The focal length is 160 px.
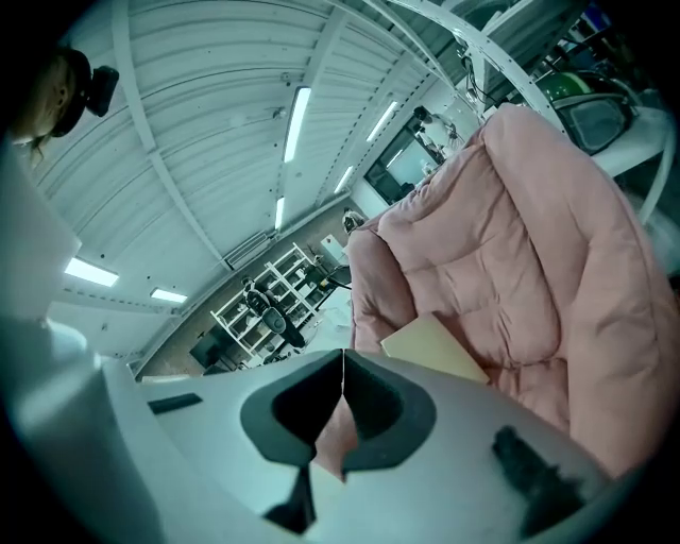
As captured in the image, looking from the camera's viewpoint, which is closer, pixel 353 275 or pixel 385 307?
pixel 385 307

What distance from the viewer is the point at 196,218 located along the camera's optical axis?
218.0 centimetres

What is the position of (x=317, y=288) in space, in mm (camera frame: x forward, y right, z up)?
(4632, -730, -487)

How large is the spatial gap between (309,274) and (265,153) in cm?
318.7

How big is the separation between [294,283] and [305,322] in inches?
46.29

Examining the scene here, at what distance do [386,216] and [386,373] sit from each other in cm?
48.8

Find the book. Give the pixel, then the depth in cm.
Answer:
(436, 350), 33.7 cm

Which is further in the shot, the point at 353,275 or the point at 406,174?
the point at 406,174

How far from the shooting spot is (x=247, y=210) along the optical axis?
10.775 ft

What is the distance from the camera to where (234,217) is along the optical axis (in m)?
3.087

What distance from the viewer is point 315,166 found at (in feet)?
12.415

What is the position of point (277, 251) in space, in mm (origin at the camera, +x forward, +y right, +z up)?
(4781, -2003, 640)

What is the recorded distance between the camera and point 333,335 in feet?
7.897

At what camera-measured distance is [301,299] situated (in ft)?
14.602

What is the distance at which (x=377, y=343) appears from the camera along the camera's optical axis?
0.404 meters

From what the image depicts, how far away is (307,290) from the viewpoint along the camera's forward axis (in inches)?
180.56

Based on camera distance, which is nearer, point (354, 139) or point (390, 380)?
point (390, 380)

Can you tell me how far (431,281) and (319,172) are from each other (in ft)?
15.954
